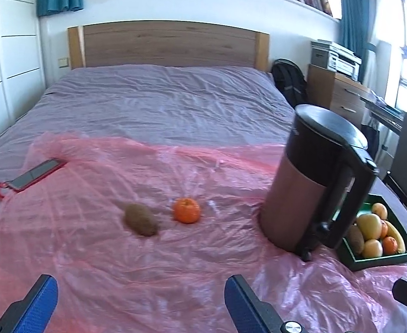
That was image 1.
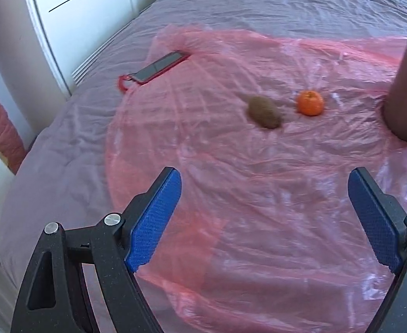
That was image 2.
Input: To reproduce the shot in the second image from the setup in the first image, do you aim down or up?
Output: Down.
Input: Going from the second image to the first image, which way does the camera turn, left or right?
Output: Right.
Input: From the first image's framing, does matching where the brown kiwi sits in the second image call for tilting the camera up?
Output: No.
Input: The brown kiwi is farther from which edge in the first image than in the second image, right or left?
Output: Right.
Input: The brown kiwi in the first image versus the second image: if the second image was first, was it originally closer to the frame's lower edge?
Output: No.
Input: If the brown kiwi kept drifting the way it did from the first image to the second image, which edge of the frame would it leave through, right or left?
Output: Right.
